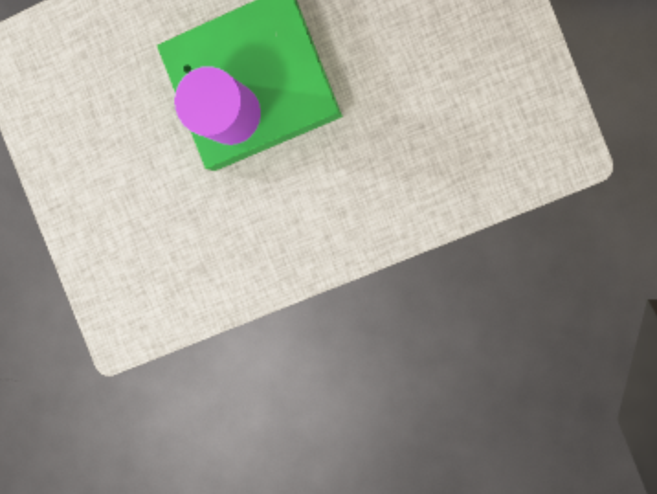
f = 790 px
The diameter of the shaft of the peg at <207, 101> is 35 millimeters.
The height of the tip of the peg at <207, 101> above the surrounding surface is 44 millimeters.
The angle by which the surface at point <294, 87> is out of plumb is 90°.
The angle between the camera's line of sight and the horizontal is 81°.
